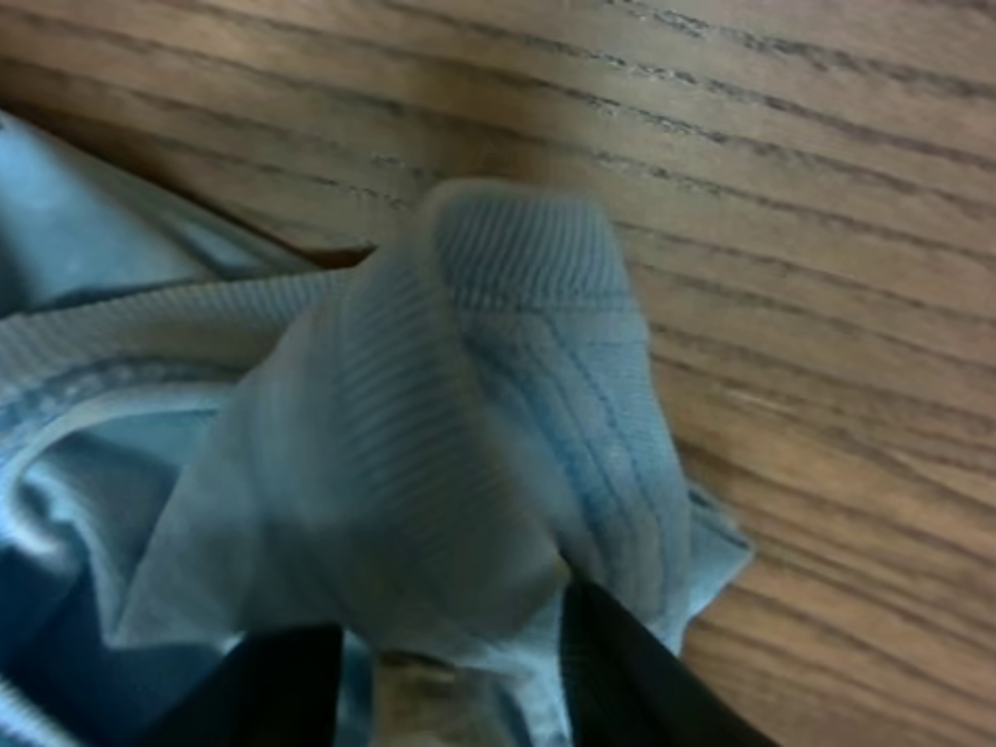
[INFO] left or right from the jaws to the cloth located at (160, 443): Left.
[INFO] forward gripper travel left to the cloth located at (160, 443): 3 centimeters.
